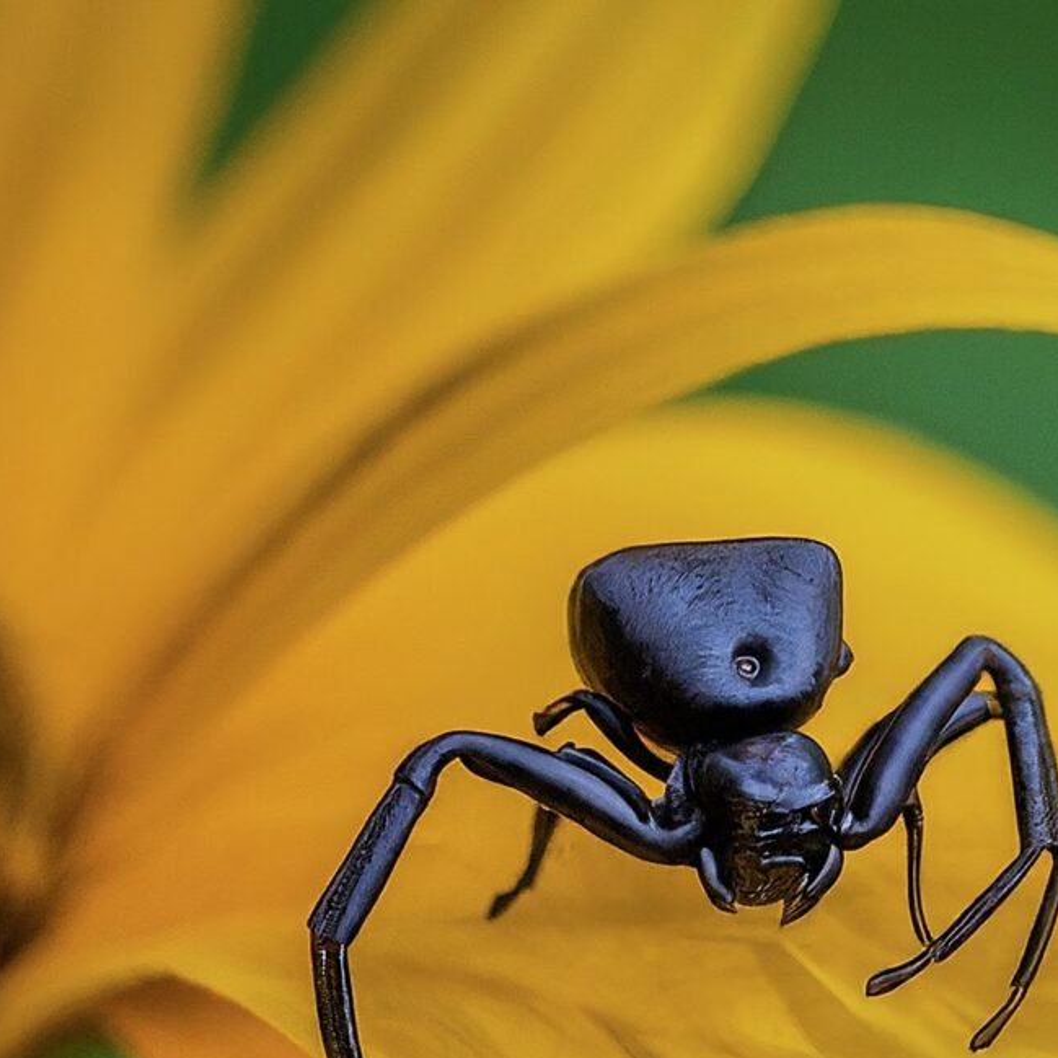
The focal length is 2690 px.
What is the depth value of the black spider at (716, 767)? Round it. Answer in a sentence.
The black spider at (716, 767) has a depth from the camera of 5 cm.
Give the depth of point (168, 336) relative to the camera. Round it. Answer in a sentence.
Point (168, 336) sits 6 cm from the camera.
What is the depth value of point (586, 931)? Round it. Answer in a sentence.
From the look of it, point (586, 931) is 5 cm from the camera.
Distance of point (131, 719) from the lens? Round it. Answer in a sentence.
Point (131, 719) sits 5 cm from the camera.
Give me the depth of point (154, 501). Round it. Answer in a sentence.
The image puts point (154, 501) at a depth of 6 cm.
